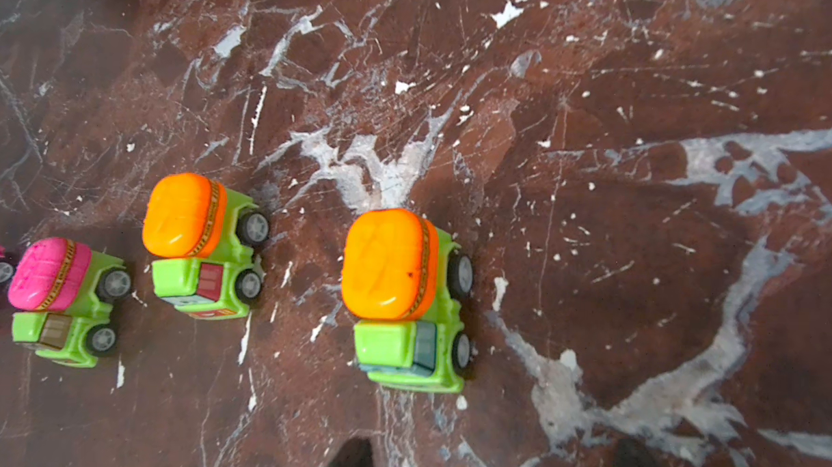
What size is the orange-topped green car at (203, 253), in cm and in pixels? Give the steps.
Actual size ≈ 5.0 cm
Edge pixels: (195, 317), (213, 180)
Size in the image = √((213 - 195)² + (317 - 180)²) = 138 px
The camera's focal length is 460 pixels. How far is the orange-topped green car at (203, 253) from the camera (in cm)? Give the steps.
Distance = focal length × actual size / size in the image = 460 × 5.0 / 138 = 16.7 cm
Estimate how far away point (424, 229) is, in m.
0.13
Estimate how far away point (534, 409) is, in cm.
13.8
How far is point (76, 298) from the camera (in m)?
0.20
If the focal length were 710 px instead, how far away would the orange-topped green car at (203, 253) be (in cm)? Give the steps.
Distance = focal length × actual size / size in the image = 710 × 5.0 / 138 = 25.7 cm
